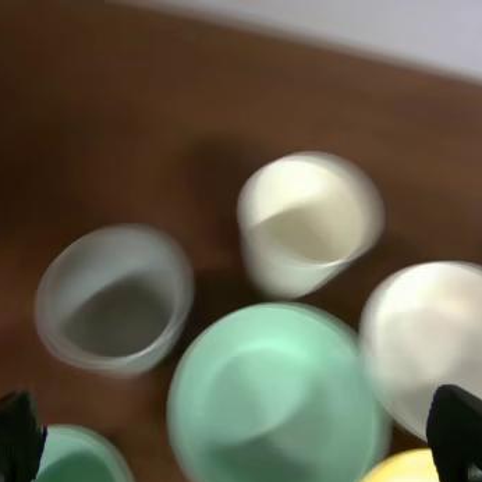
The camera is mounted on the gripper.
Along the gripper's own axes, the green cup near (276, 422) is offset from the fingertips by 0.024 m right, 0.157 m down and 0.144 m forward.
